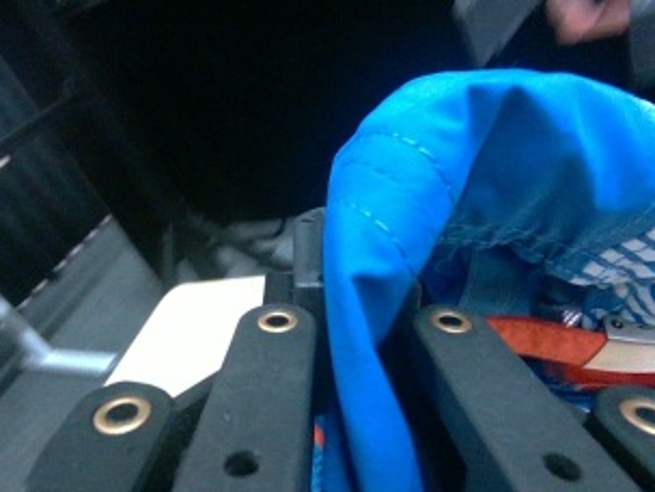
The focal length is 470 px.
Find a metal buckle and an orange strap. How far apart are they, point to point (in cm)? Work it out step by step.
Metal buckle: at (643, 348), depth ≈ 12.4 cm
Orange strap: at (541, 339), depth ≈ 12.7 cm
Offset across the image ≈ 2.6 cm
Depth offset = 12.7 − 12.4 = 0.3 cm
Total distance = √(offset across the image² + depth offset²) = √(2.6² + 0.3²) = 2.6 cm
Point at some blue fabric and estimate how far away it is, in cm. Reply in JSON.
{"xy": [522, 162], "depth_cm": 9.3}
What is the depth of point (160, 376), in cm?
51.6
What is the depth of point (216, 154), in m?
1.538
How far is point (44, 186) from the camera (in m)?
2.187
